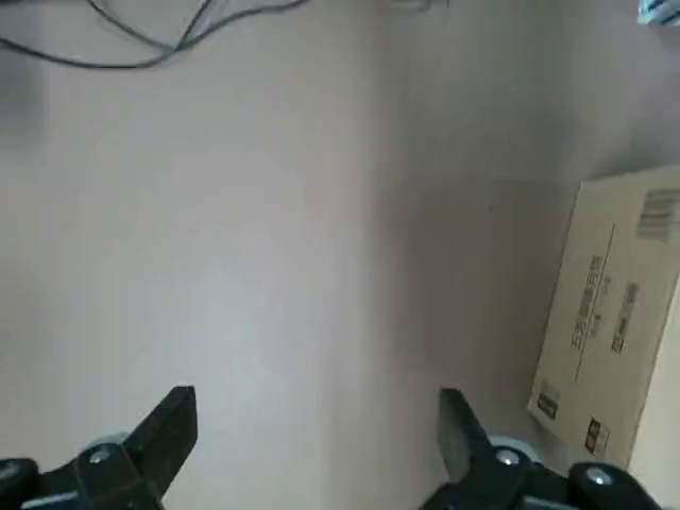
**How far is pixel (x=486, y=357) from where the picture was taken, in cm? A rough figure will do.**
60

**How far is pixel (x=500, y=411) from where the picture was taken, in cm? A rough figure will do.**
60

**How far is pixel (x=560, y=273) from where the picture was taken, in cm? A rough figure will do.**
59

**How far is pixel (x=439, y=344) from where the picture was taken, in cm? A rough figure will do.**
60

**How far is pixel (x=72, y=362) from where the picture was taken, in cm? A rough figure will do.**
58

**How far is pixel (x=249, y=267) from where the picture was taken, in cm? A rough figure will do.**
58

